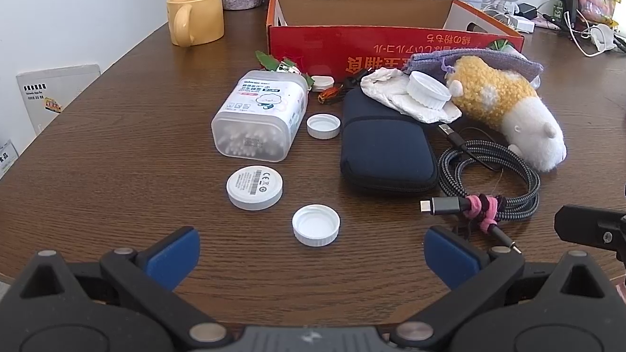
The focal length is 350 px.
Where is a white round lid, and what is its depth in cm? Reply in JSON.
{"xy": [255, 188], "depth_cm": 24.5}
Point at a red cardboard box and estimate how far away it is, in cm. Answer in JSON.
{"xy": [334, 34], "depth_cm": 37.2}
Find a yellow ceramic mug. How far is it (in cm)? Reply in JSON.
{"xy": [195, 15], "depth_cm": 51.1}
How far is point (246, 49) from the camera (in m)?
0.516
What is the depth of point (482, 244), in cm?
21.1
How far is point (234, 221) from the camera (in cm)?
23.2
